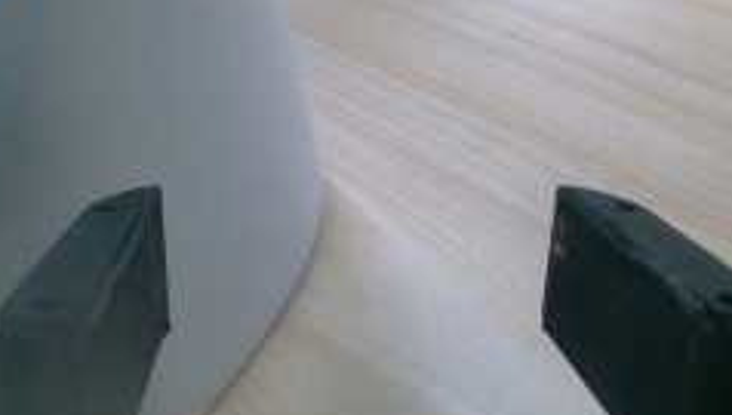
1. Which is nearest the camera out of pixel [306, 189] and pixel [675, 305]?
Pixel [675, 305].
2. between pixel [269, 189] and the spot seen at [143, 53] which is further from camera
Pixel [269, 189].
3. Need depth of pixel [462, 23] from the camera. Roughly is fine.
267 mm.
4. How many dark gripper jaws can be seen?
Two
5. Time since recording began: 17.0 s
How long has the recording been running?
17.0 s
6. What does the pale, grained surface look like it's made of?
Wood, or a wood-look material
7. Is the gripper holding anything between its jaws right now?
No, there is nothing held between its jaws.
